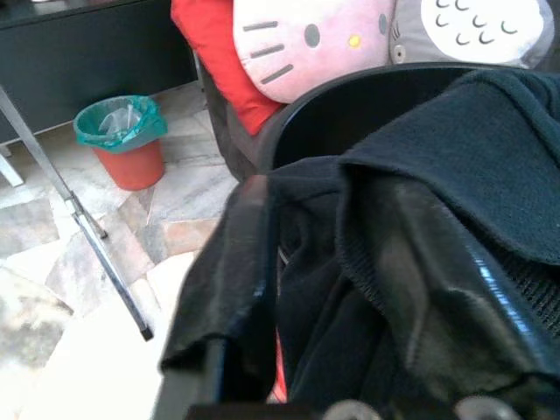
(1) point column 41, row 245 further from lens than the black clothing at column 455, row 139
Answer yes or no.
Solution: Yes.
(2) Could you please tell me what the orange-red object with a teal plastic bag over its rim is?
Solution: It is a small waste bin lined with a plastic bag.
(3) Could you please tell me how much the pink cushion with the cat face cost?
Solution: I'm sorry, but I can't tell its price from the photo.
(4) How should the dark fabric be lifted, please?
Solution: Grip a fold gently and lift slowly.
